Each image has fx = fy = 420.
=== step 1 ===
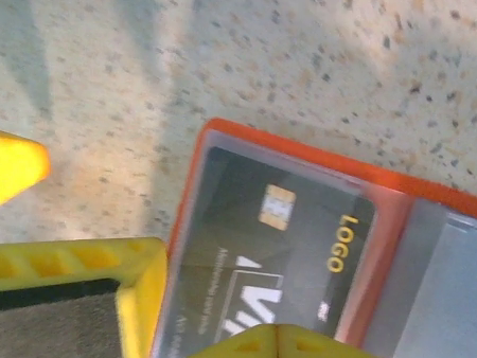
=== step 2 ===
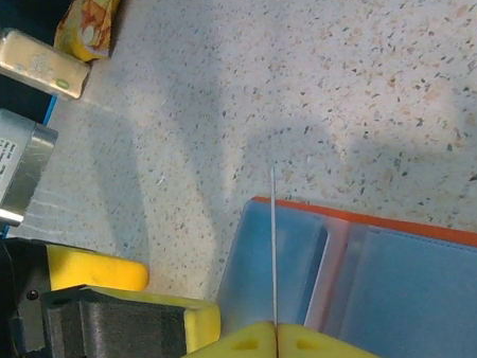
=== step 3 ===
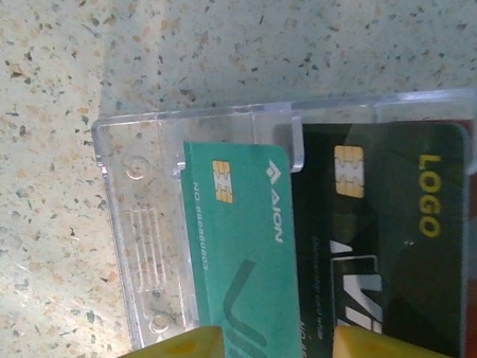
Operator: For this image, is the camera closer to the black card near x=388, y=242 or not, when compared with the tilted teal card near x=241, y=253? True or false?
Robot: true
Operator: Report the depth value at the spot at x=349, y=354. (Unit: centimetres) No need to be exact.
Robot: 7 cm
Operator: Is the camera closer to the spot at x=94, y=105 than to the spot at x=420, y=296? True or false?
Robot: false
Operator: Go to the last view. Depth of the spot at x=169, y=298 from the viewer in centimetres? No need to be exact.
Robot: 16 cm
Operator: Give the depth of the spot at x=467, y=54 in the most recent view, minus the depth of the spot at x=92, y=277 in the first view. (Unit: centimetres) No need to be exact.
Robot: 6 cm
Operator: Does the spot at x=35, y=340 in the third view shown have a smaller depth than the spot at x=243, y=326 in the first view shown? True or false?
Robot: false
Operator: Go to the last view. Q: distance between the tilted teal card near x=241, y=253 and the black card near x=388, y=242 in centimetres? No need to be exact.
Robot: 4 cm
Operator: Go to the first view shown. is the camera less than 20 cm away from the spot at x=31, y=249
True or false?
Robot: true
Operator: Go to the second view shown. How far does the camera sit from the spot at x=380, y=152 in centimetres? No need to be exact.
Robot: 17 cm
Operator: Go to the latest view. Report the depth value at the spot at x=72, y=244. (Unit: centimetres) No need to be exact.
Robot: 16 cm
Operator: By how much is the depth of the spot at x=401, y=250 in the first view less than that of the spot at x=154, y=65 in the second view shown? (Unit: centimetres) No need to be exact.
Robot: 26 cm
